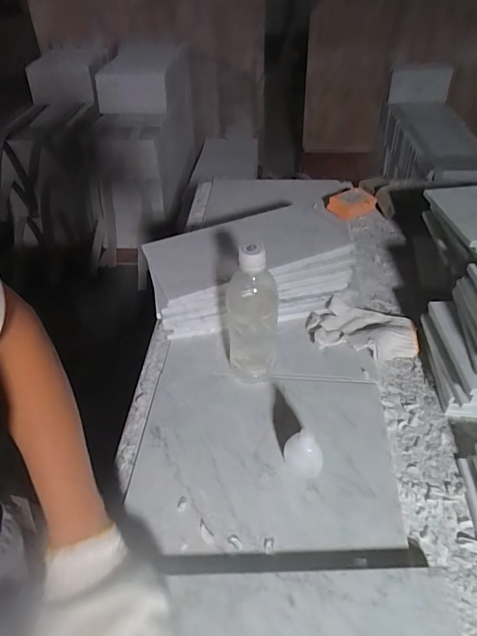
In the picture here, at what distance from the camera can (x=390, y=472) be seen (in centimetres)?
47.9

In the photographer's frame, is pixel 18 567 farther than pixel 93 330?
No

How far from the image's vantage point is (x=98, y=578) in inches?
14.23

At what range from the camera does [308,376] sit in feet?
1.89

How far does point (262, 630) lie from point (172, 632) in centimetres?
7.8

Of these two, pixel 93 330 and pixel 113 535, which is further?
pixel 93 330

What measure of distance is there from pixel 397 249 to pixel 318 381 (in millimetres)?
373

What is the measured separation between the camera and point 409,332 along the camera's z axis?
2.027 ft

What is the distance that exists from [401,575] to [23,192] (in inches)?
77.51

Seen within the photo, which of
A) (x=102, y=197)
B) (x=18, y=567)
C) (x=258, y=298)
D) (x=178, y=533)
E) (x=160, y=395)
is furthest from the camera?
(x=102, y=197)

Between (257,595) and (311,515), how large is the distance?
102 millimetres

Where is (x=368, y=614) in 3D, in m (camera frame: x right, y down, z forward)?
(0.116, 0.264, 0.365)

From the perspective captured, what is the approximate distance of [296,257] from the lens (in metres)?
0.64

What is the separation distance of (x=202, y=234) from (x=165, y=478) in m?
0.39

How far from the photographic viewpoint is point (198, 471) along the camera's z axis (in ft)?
1.57

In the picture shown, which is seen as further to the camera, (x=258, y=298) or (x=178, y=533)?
(x=258, y=298)

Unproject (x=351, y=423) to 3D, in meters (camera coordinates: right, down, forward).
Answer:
(0.143, 0.134, 0.523)

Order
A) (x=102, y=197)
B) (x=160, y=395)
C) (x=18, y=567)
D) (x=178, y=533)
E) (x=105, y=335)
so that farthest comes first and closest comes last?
(x=105, y=335) → (x=102, y=197) → (x=160, y=395) → (x=178, y=533) → (x=18, y=567)

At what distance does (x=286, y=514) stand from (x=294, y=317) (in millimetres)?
297

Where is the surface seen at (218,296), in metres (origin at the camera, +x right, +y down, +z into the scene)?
(-0.030, -0.031, 0.612)

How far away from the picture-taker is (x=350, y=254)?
0.66 metres

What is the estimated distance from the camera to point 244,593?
379 millimetres

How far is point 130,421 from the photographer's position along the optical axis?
21.65 inches
